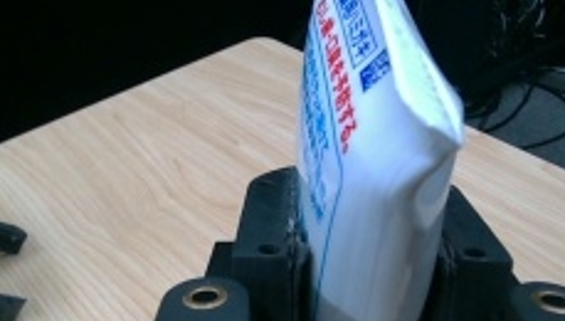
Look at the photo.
Prompt: Please tell me the depth of the white tube at pixel <376, 186> as seen from the camera. Answer in cm. Number only.
Response: 6.4

Prompt: I need to know if the spot at <166, 176> is closer than 100 cm to the camera. Write 1 for yes and 0 for no.
Response: 1

Prompt: What's the z-distance of the spot at <504, 107> from the camera (cm)? Number only.
Response: 170.3

